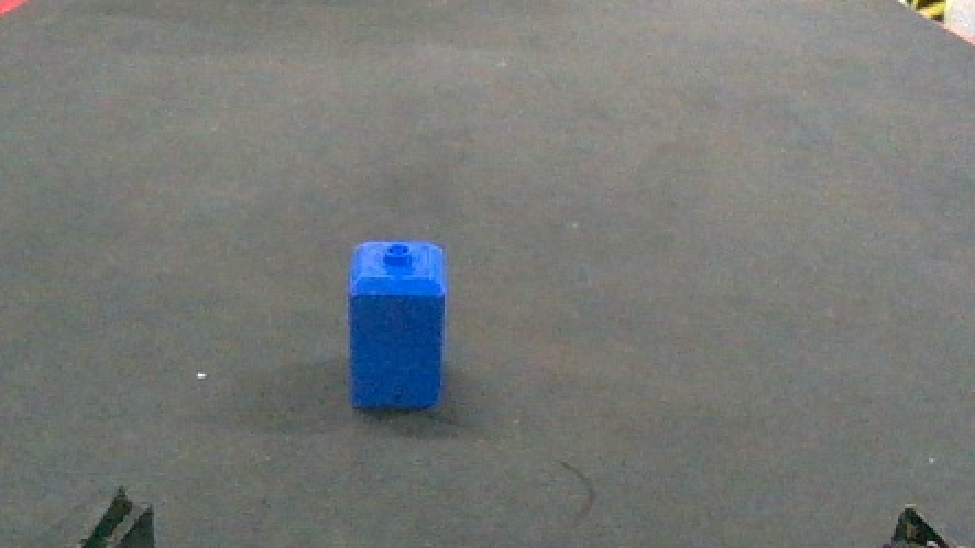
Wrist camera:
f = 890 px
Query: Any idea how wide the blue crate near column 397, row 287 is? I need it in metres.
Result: 0.044 m
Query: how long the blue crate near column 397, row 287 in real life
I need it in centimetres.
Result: 8.3 cm
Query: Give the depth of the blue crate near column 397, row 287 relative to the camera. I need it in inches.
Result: 16.4 in
